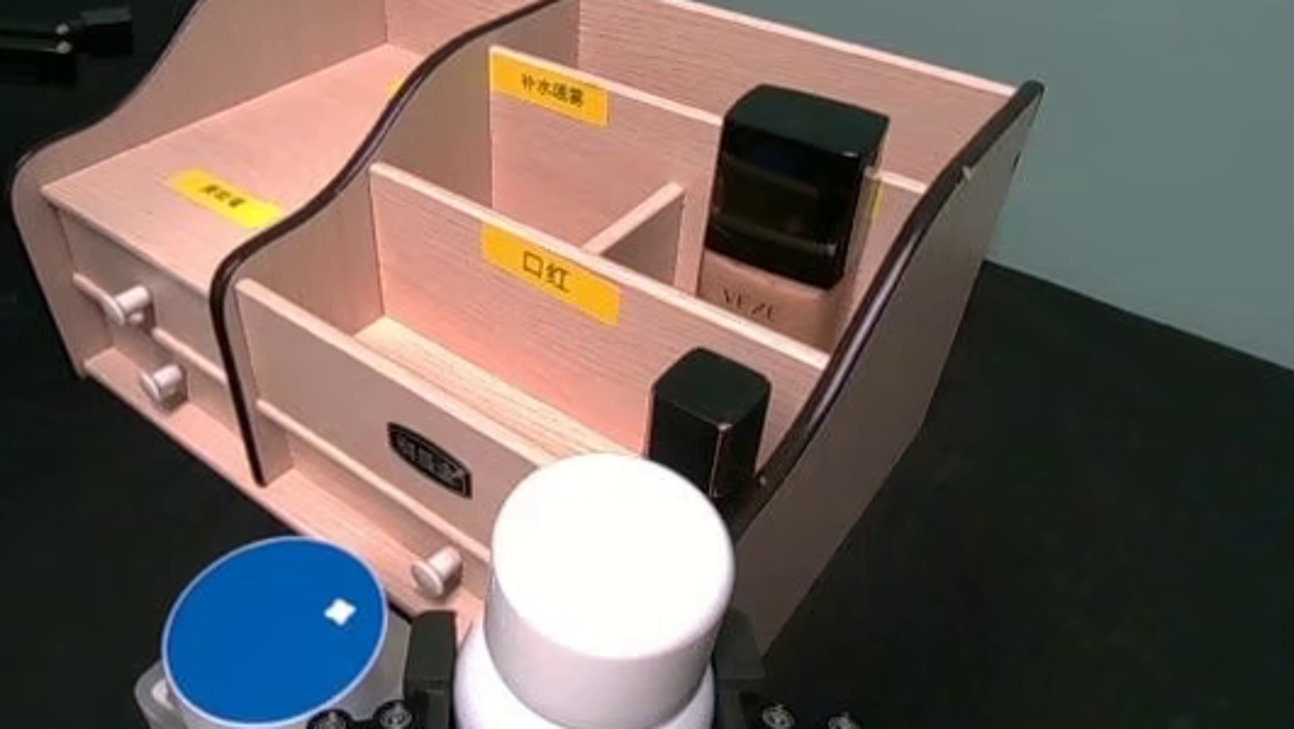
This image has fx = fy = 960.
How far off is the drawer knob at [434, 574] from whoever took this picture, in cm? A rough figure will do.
Roughly 28 cm.
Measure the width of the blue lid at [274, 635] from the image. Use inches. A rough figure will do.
Just about 2 in.
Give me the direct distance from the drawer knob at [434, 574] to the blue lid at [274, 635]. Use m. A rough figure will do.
They're about 0.06 m apart.
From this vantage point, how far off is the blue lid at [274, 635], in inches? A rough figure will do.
Close to 9 in.
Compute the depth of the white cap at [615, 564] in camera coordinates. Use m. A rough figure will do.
Close to 0.13 m.
